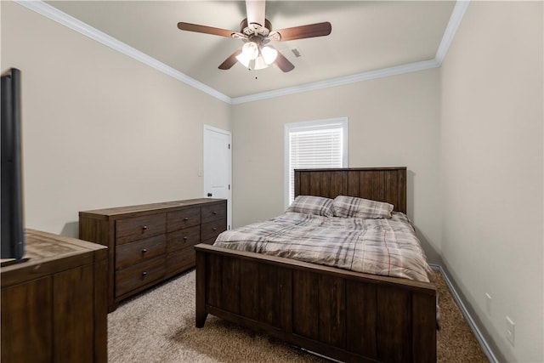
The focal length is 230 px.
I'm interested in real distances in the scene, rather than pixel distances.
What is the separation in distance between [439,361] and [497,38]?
2127 millimetres

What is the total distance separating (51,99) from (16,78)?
6.51 ft

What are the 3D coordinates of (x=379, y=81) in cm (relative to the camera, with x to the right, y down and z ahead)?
(155, -145, 335)

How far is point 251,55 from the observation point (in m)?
2.10

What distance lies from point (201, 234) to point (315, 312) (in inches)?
80.3

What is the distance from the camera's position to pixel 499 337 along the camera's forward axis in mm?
1440

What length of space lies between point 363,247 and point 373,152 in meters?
2.19

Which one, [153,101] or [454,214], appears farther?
[153,101]

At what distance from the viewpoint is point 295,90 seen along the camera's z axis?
392cm

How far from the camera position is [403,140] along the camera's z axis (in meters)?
3.23

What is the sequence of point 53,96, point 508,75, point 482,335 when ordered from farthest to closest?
1. point 53,96
2. point 482,335
3. point 508,75

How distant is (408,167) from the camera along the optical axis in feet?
10.5

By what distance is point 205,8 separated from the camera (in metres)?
2.09

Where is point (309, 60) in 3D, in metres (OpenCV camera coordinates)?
(0.50, -1.58, 3.04)

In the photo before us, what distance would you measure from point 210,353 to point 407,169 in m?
3.10

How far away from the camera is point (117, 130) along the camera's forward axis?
8.61ft

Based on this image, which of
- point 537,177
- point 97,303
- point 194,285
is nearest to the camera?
point 97,303

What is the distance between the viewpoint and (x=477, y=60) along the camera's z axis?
1.83m

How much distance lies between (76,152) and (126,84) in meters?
0.98

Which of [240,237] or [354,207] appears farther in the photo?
[354,207]

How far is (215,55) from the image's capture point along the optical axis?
2889 mm

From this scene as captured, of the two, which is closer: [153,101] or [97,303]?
[97,303]

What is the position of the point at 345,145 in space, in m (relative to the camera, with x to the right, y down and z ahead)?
(1.13, -0.55, 3.55)
